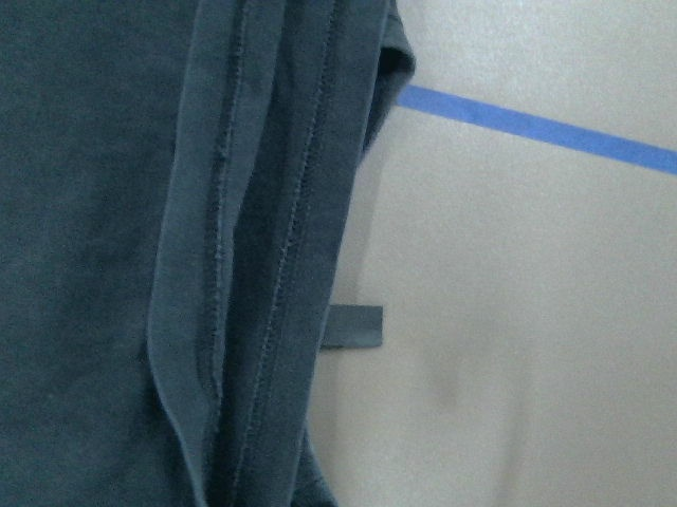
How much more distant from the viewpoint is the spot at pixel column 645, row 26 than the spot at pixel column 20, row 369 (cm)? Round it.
It's 4 cm farther away.
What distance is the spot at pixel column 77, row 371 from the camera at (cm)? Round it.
About 17 cm.
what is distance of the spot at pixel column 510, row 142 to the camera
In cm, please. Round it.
20 cm.
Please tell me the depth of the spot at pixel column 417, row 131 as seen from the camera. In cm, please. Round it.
Around 20 cm.
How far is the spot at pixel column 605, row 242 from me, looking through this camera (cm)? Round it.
Around 21 cm.
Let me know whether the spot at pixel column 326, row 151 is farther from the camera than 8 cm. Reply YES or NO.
YES
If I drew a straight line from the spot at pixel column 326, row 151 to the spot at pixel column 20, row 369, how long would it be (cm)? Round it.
Estimated: 14 cm.
